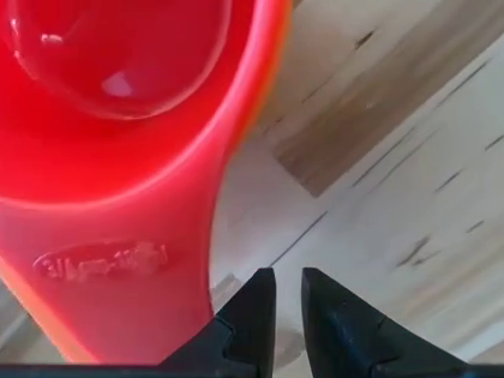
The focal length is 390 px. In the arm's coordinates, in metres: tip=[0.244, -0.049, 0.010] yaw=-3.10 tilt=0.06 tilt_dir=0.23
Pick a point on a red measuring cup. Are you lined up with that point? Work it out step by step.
Red measuring cup: pixel (76, 190)
Spot straight below the gripper: (290, 250)
Gap right in the picture: about -0.043 m
Gap up in the picture: about 0.036 m
Picture right, in the arm's axes = (cos(yaw), sin(yaw)) = (cos(-3.10), sin(-3.10)) = (-0.999, -0.042)
Picture up, in the arm's axes = (-sin(yaw), cos(yaw)) = (0.042, -0.999)
Move = gap right * picture right + gap up * picture up = -0.043 * (-0.999, -0.042) + 0.036 * (0.042, -0.999) = (0.044, -0.034) m
Goal = tip + move = (0.244, -0.049) + (0.044, -0.034) = (0.288, -0.083) m
Length of the move = sqrt(0.044^2 + (-0.034)^2) = 0.056 m
Lined up (within 0.02 m)? 0.056 >= 0.02, so no
